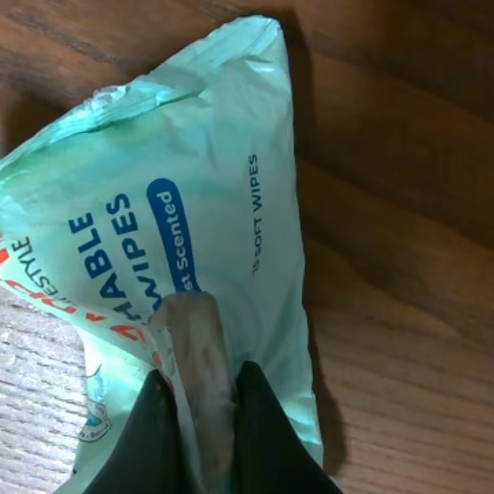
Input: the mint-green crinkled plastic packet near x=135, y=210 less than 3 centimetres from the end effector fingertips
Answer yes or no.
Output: No
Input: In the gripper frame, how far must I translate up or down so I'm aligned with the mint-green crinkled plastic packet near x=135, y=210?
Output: Up 3.9 centimetres
